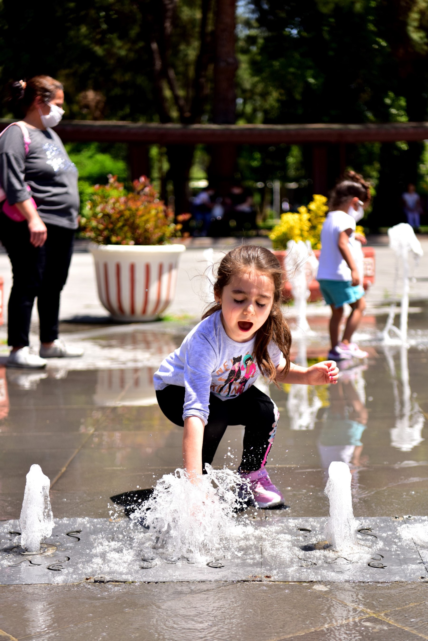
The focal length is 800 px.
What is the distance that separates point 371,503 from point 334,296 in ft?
10.9

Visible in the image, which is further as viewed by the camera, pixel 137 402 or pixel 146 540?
pixel 137 402

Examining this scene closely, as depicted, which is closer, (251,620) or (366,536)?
(251,620)

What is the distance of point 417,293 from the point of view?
37.8ft

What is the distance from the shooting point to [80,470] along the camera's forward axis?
3879 millimetres

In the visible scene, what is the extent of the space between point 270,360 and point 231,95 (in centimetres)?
2512

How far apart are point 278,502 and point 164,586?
2.87 ft

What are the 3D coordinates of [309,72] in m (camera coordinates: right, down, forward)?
(3.47, -9.06, 29.19)

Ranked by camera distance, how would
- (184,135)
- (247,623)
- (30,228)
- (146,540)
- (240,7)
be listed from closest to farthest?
(247,623)
(146,540)
(30,228)
(184,135)
(240,7)

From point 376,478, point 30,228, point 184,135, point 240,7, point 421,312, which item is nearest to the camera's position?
point 376,478

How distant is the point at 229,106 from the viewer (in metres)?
27.1

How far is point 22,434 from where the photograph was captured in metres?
4.54

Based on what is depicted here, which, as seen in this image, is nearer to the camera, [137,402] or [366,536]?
[366,536]

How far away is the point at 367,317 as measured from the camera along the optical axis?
918 centimetres

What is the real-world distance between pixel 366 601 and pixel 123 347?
514 cm

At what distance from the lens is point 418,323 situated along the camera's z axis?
339 inches

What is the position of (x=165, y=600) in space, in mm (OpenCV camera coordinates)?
(-152, 879, 2506)

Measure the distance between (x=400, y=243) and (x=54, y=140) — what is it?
3223 mm

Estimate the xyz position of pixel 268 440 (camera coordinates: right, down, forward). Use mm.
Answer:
(234, 512, 3416)

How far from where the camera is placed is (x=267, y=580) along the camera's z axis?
8.69ft

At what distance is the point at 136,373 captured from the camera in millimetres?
6180

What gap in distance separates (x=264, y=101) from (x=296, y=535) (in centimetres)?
3696

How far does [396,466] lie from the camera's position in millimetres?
3885
